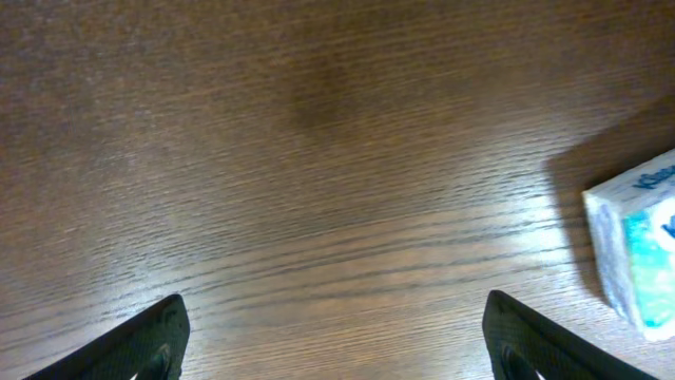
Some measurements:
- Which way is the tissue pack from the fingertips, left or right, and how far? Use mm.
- The horizontal offset in the image from the tool tip to the tissue pack is 110 millimetres to the right.
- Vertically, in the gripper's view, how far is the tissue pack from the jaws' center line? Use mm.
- Looking through the wrist camera, the vertical separation between the gripper's forward line and the tissue pack is 13 millimetres up.
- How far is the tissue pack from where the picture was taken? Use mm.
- The tissue pack sits 126 millimetres from the camera.
